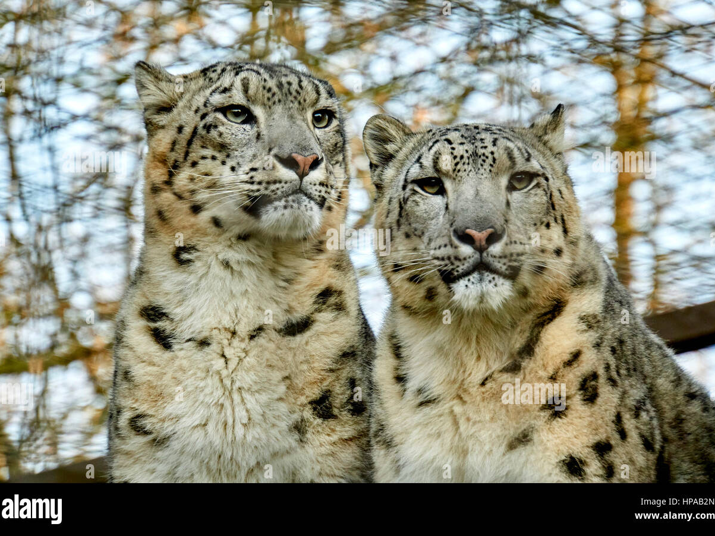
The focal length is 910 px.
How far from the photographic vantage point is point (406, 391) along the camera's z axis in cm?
491

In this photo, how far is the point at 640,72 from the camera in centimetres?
765

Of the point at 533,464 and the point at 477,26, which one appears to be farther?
the point at 477,26

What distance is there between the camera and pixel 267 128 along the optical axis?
5.37 metres

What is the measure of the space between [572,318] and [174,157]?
101 inches

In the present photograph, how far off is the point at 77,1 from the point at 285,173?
3.84m

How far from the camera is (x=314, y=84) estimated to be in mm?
5770

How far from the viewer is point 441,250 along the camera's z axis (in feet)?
15.1

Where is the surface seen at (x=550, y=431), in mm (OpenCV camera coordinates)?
(931, 789, 4366)

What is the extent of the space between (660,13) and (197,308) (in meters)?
4.82

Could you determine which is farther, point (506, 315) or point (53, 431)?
point (53, 431)

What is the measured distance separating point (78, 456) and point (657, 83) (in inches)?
218

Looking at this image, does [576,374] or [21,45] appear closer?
[576,374]

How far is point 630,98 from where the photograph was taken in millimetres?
7603

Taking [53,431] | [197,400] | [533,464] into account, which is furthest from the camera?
[53,431]

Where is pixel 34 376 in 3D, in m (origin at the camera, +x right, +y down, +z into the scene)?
(-2.46, 0.83, 6.90)

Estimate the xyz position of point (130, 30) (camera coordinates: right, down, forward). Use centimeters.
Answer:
(-200, -209, 797)

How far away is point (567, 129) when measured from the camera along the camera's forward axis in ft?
18.4

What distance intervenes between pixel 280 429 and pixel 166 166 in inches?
69.3

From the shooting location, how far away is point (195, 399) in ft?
17.0

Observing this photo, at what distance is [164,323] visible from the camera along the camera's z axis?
17.7 feet

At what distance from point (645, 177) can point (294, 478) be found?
157 inches

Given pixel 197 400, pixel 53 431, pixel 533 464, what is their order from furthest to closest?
1. pixel 53 431
2. pixel 197 400
3. pixel 533 464
